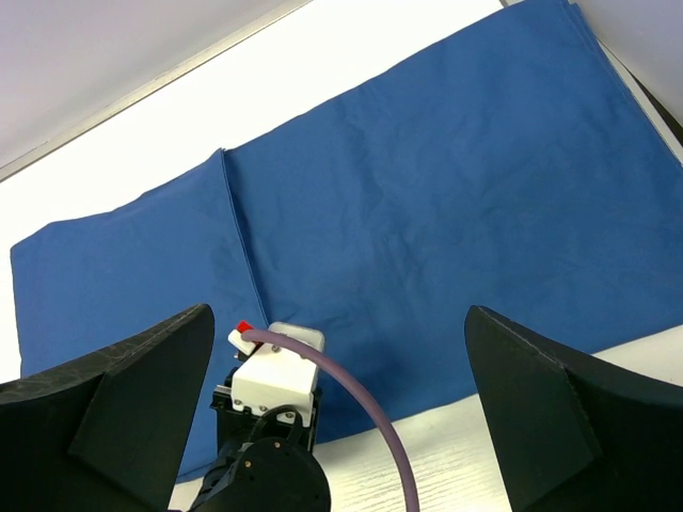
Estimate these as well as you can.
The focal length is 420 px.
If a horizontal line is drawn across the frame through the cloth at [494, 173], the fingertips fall below it.
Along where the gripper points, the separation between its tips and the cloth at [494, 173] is 26.0 cm.
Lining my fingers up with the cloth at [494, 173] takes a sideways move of 16.2 cm to the right.
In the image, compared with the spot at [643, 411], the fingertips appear higher.
